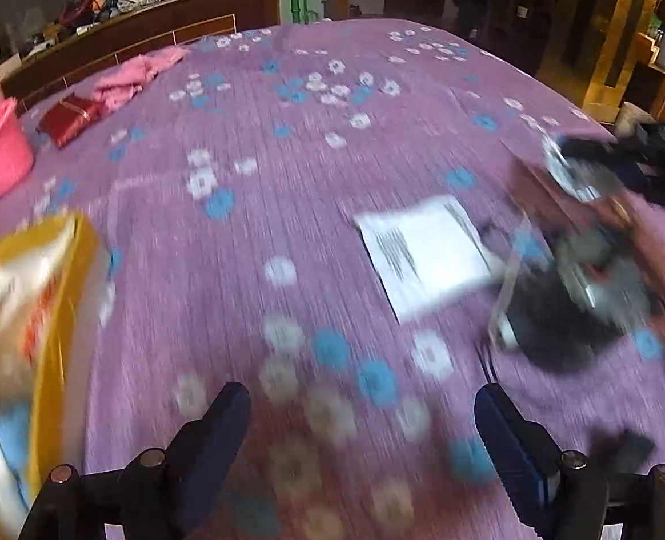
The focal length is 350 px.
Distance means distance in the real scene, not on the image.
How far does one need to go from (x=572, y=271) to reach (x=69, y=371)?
24.0cm

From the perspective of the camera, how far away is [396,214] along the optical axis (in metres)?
0.221

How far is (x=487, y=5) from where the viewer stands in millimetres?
2148

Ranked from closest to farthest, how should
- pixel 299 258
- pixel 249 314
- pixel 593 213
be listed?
pixel 249 314
pixel 299 258
pixel 593 213

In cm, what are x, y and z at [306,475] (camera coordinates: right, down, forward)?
(-1.2, 8.5, 12.9)

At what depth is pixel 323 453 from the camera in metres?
0.135

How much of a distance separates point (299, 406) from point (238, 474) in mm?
42

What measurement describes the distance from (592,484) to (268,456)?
0.124 m

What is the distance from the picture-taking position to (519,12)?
85.43 inches

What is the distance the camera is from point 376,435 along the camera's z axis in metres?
0.140

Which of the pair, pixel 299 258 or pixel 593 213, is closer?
pixel 299 258

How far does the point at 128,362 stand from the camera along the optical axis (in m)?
0.160

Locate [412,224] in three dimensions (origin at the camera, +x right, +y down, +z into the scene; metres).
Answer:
(0.049, -0.028, 0.213)

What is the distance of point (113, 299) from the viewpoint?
184 millimetres

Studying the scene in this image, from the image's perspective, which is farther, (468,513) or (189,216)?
(189,216)

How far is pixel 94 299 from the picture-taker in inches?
6.84

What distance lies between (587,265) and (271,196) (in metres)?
0.195
